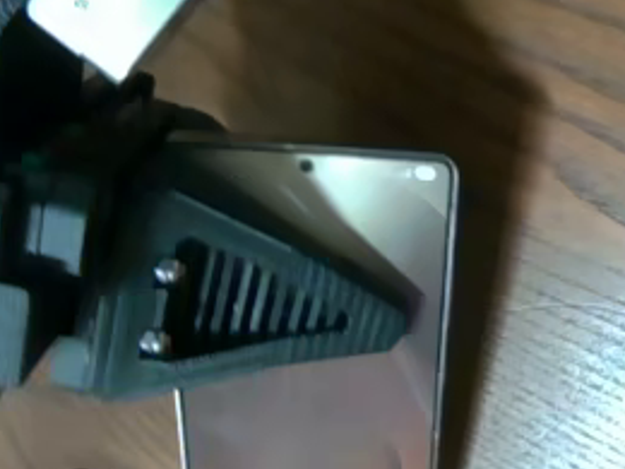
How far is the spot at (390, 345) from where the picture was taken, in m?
about 0.209 m
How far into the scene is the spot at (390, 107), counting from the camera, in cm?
about 24.6 cm
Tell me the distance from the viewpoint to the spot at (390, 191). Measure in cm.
about 20.1 cm
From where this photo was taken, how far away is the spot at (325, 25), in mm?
about 259 mm
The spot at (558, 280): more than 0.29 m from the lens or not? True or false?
false
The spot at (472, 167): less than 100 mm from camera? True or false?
false
